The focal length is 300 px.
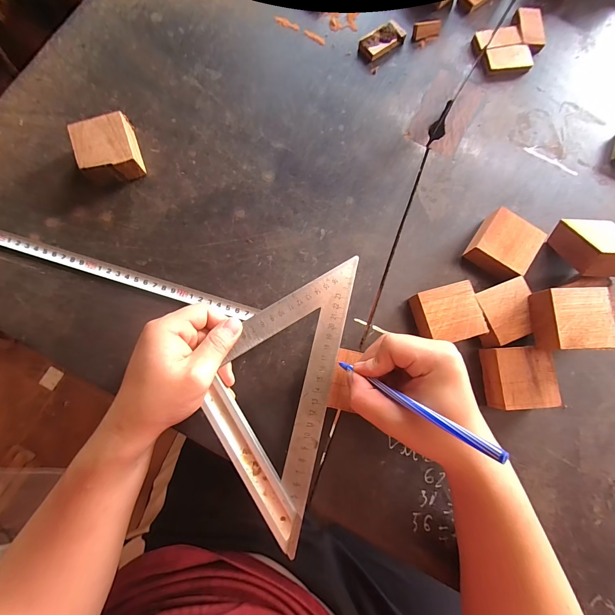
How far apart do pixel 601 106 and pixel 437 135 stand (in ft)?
0.711

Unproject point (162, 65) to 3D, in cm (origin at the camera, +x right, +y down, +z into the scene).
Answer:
(-17.3, -28.8, 35.8)

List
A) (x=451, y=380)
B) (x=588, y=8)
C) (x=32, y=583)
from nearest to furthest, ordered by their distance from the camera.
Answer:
(x=451, y=380), (x=32, y=583), (x=588, y=8)

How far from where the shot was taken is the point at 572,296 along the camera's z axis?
27.0 cm

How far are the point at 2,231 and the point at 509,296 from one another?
523 millimetres

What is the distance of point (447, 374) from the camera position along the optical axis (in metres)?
0.210

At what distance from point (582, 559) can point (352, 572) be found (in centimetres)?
26.6

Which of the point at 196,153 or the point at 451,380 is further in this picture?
the point at 196,153

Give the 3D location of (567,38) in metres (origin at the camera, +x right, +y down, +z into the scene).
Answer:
(0.335, -0.347, 0.388)

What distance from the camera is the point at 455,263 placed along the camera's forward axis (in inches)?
13.06

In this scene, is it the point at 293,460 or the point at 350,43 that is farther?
the point at 350,43

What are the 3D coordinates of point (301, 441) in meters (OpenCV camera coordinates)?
(-0.006, 0.119, 0.267)

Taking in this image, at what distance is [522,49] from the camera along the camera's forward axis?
1.209 feet

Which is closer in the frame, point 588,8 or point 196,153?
point 196,153

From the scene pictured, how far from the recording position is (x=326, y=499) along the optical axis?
0.934ft

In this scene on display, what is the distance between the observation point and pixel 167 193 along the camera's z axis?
1.084ft

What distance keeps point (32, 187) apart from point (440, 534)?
54.5 cm

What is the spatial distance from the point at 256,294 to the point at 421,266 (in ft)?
0.593

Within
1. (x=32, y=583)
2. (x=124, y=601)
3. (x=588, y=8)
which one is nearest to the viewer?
(x=32, y=583)

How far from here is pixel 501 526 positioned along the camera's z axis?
21.2 cm

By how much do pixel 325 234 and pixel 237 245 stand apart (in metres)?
0.096

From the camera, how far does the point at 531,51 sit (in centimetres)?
37.6

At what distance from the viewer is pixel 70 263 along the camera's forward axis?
1.023ft
